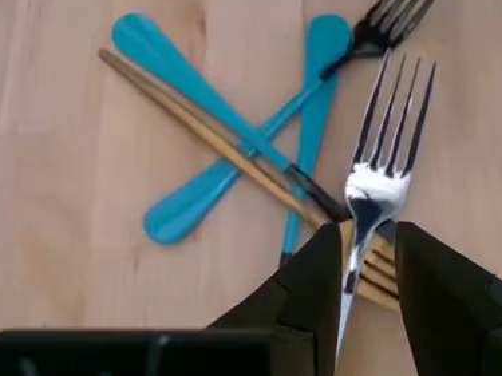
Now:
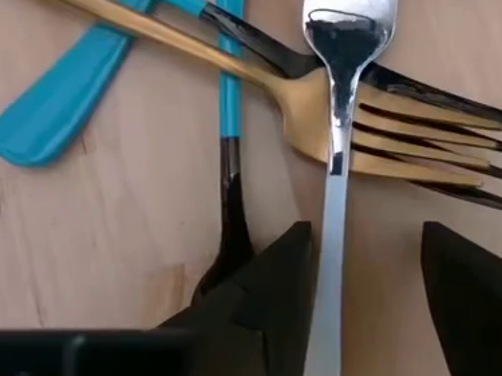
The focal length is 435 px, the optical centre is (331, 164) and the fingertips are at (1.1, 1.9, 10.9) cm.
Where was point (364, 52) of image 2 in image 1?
[381, 213]
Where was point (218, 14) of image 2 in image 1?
[297, 172]
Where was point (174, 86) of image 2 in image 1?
[258, 209]
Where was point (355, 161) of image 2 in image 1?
[363, 286]
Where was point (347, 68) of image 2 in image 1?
[368, 222]
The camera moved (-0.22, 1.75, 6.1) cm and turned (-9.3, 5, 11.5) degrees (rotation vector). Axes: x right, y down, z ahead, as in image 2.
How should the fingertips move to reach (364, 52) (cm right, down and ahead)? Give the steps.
Match in image 1: (381, 213)
Lens distortion: small
Corrected for the turn = (381, 213) rotated by (9.3, -5, -11.5) degrees = (345, 135)
Shift in y = 135 - 52 = 83 px
Pixels from centre = 135 - 164 = -29 px
Depth = (focal length * move down - pixels from centre * move ahead) / shift = (435 * 1.75 - (-29) * 6.1) / 83 = (761.25 - (-176.9)) / 83 = 938.15 / 83 = 11.3 cm
Right of the camera = (x - centre x) * depth / focal length = (364 - 331) * 11.3 / 435 = 0.9 cm
Down from the camera = (y - centre y) * depth / focal length = (52 - 164) * 11.3 / 435 = -2.9 cm
Offset = (right, down, depth) - fingertips = (0.9, -2.9, 11.3) - (1.1, 1.9, 10.9) = (-0.2, -4.8, 0.4) cm
Would the fingertips close on that exact spot? no
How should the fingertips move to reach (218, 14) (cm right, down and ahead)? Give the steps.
Match in image 1: (297, 172)
Lens distortion: small
Corrected for the turn = (297, 172) rotated by (9.3, -5, -11.5) degrees = (253, 112)
Shift in y = 112 - 14 = 98 px
Pixels from centre = 112 - 164 = -52 px
Depth = (focal length * move down - pixels from centre * move ahead) / shift = (435 * 1.75 - (-52) * 6.1) / 98 = (761.25 - (-317.2)) / 98 = 1078.45 / 98 = 11.0 cm
Right of the camera = (x - centre x) * depth / focal length = (218 - 331) * 11.0 / 435 = -2.9 cm
Down from the camera = (y - centre y) * depth / focal length = (14 - 164) * 11.0 / 435 = -3.8 cm
Offset = (right, down, depth) - fingertips = (-2.9, -3.8, 11.0) - (1.1, 1.9, 10.9) = (-4.0, -5.7, 0.1) cm
Would the fingertips close on that exact spot? no
